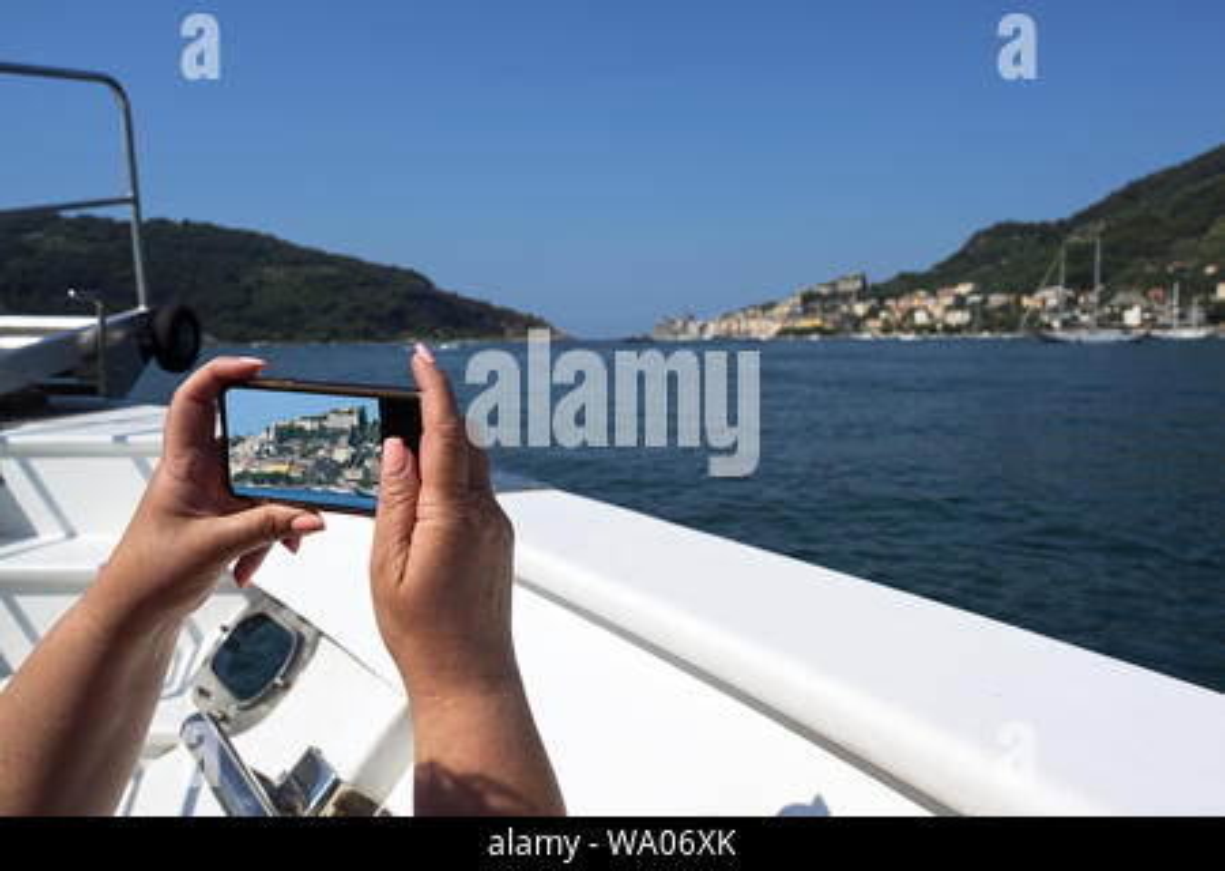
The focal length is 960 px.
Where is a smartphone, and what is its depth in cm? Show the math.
Pixel: (314, 439)
Opposite edges: (227, 445), (420, 434)
Size in pixels = sqrt((420 - 227)**2 + (445 - 434)**2) = 193 px
Real size ~ 12.5 cm
Distance from the camera = focal length * real size / size in pixels = 960 * 12.5 / 193 = 62.2 cm
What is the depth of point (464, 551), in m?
0.545
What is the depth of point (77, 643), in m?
0.608
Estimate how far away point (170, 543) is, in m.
0.618
